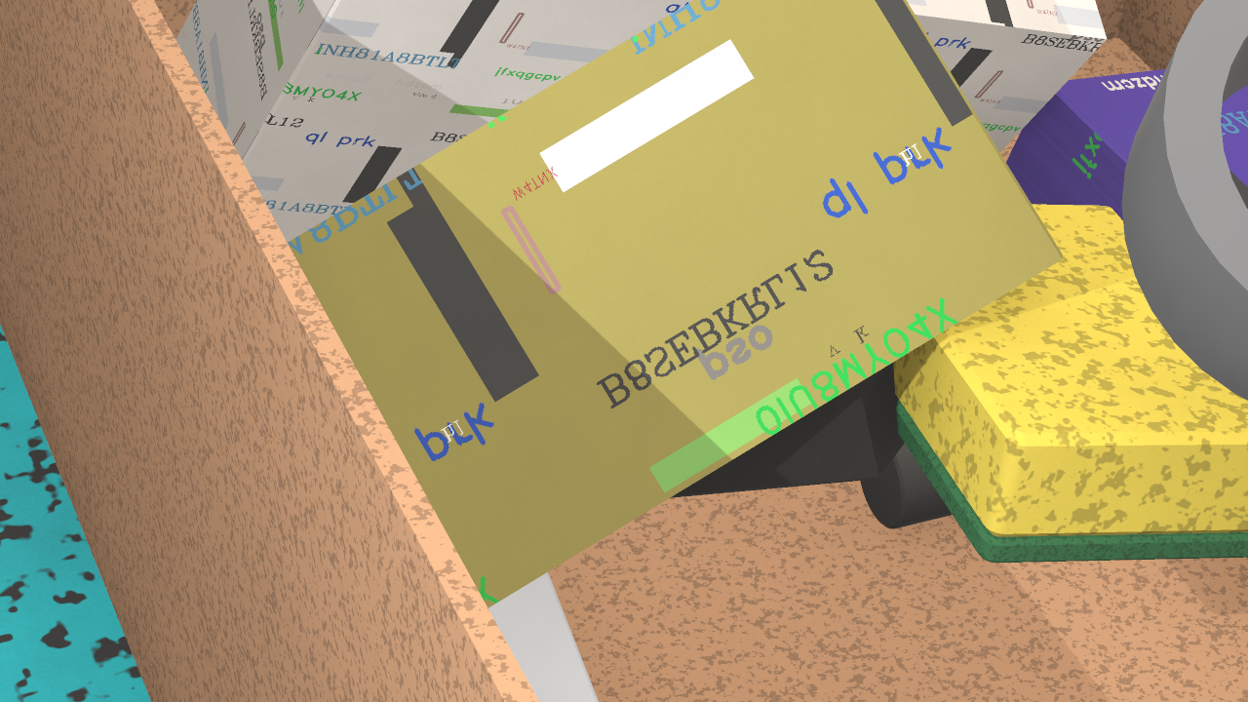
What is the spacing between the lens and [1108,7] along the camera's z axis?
101.6 cm

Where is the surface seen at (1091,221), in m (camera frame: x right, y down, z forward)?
(0.114, -0.032, 0.729)

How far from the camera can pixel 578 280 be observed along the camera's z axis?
2.149 ft

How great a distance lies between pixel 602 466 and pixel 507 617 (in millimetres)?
74

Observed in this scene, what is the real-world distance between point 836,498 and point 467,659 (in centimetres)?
37.8

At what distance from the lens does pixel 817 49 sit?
0.660 metres

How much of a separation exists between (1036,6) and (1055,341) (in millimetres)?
128

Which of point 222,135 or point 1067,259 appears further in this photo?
point 1067,259

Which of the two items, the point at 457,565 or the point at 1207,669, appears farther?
the point at 1207,669

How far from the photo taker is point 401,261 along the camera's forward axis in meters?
0.654

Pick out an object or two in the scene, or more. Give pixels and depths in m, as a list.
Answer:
- box [666,265]: 0.656 m

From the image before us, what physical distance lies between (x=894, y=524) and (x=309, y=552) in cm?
29.2

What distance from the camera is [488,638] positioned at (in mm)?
445

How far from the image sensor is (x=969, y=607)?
783 millimetres

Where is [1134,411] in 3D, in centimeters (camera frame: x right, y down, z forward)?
(11.0, 1.3, 64.4)

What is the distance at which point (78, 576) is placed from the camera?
2.587ft

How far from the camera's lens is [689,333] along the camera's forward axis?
655 millimetres

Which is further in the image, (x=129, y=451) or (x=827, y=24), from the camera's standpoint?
(x=129, y=451)
